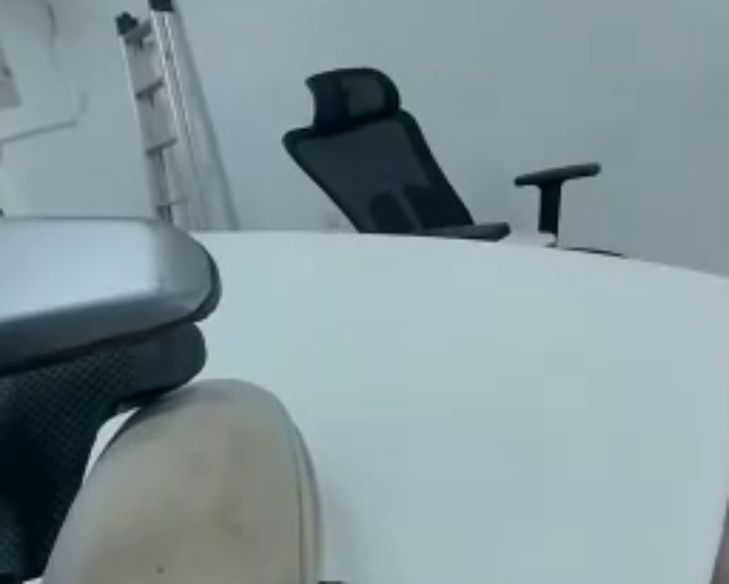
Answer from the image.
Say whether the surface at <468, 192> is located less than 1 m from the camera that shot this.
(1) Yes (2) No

2

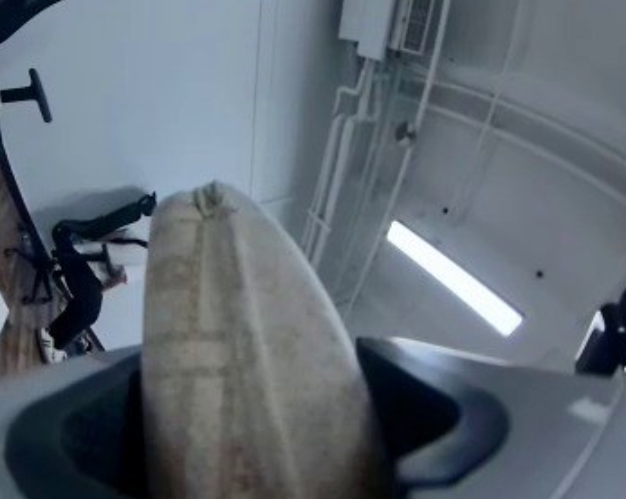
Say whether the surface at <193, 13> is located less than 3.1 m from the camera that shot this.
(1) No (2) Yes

2

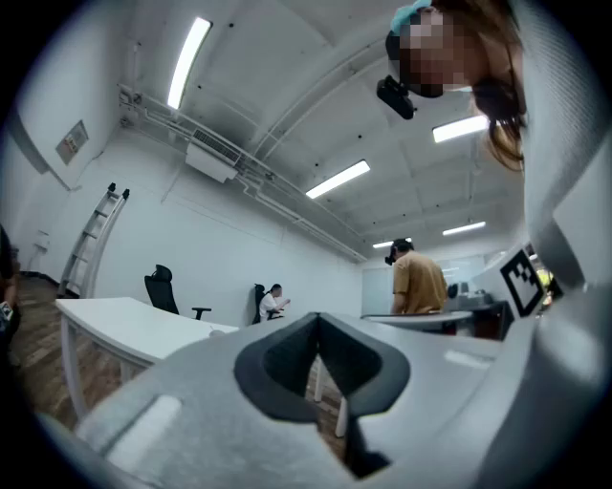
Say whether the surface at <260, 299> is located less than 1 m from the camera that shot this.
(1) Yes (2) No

2

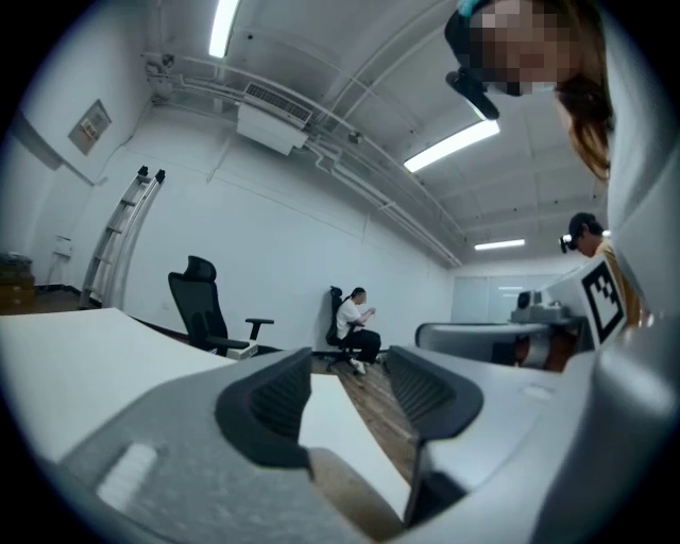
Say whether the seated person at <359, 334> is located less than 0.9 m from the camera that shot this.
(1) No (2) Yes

1

